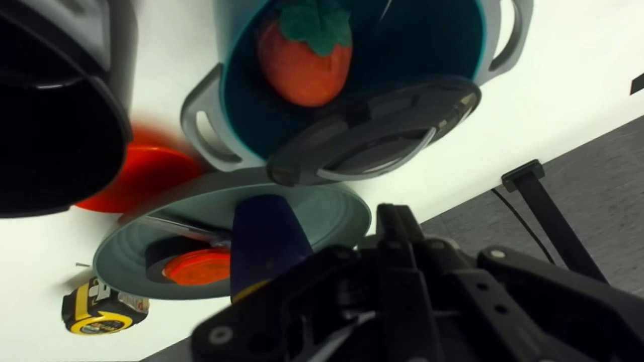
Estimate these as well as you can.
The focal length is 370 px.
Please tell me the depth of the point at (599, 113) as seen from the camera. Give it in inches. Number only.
15.0
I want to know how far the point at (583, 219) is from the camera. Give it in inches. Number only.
31.5
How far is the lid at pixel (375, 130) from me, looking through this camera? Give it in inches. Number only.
6.2
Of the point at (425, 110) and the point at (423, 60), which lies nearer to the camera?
point at (425, 110)
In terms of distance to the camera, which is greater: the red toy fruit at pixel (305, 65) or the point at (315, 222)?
point at (315, 222)
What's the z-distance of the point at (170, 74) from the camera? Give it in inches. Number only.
8.8
